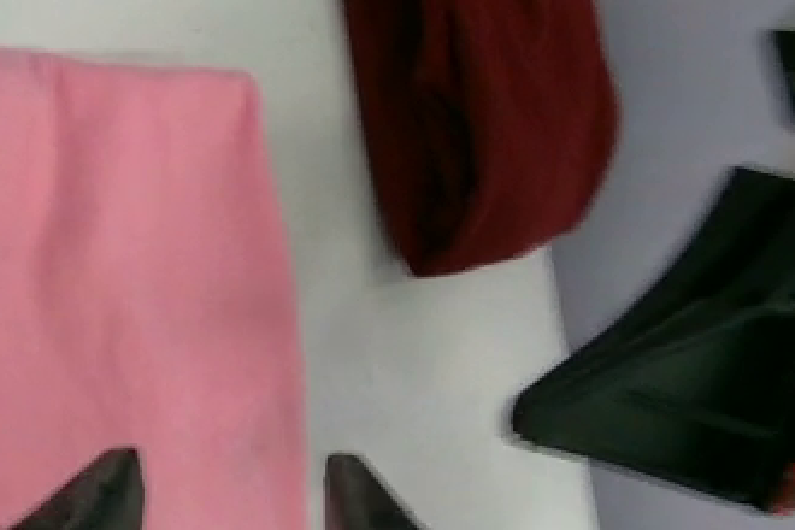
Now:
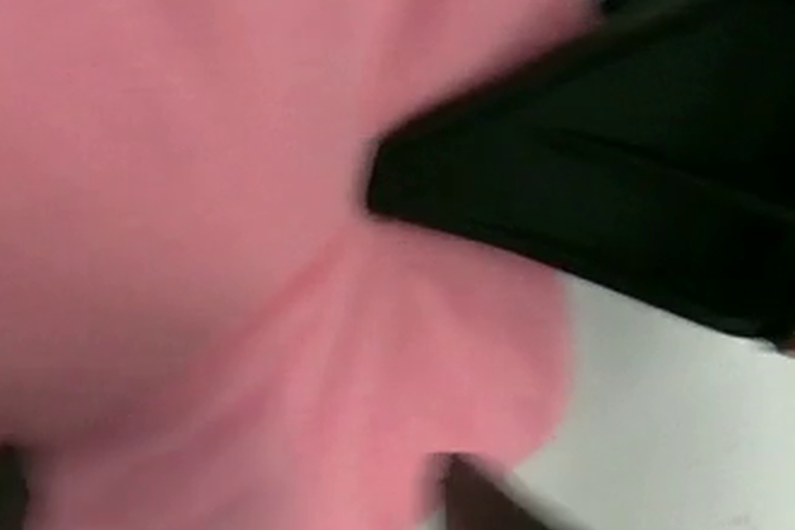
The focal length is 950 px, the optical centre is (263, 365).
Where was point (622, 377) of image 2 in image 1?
out of view
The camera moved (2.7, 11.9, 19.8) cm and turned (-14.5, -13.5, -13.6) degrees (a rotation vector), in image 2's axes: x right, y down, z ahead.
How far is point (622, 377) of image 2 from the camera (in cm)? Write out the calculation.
Match in image 1: out of view, so can't triangulate
Depth by eye ≈ 29.6 cm
